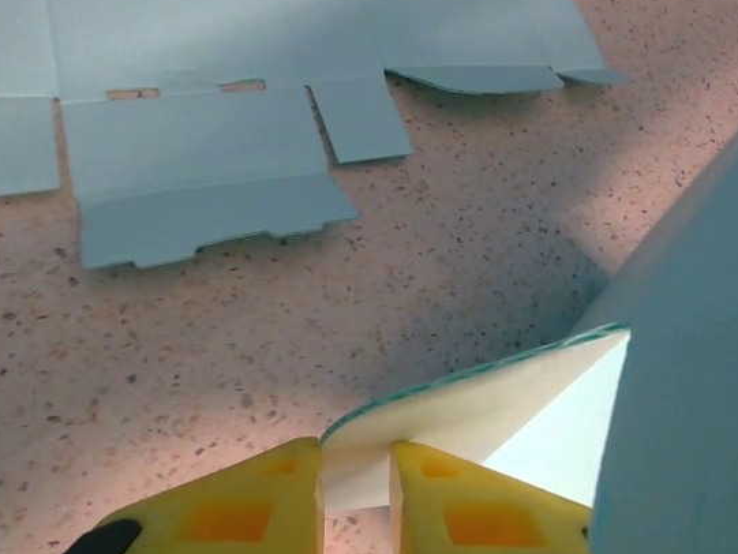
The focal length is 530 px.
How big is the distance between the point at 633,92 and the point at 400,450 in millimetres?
296

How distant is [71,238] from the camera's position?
18.7cm

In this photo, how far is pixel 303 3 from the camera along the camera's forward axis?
10.04 inches

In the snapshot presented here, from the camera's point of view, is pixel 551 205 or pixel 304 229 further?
pixel 551 205

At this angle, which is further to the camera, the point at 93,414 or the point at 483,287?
the point at 483,287

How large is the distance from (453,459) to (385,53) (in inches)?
8.73

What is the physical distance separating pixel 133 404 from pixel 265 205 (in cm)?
8.4

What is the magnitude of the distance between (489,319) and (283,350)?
0.088m

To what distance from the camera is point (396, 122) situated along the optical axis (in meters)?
0.239

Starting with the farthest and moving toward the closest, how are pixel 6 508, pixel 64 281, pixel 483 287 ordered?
pixel 483 287, pixel 64 281, pixel 6 508

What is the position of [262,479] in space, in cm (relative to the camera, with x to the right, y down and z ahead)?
(-1.5, 2.8, 7.4)

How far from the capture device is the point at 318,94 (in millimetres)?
237

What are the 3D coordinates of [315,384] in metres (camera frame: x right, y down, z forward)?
(-0.019, 0.039, 0.194)

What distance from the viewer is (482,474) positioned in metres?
0.077

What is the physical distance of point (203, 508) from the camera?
0.226ft

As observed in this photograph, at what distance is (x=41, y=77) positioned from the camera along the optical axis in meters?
0.203

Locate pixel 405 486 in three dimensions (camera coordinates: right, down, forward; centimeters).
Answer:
(0.5, 2.9, 7.4)

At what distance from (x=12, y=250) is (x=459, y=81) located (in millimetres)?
203

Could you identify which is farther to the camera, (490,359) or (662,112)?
(662,112)

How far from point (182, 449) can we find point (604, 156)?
0.802 ft

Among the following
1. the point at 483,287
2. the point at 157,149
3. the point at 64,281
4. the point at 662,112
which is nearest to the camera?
the point at 64,281

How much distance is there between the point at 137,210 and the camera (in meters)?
0.192

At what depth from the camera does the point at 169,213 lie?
0.194m
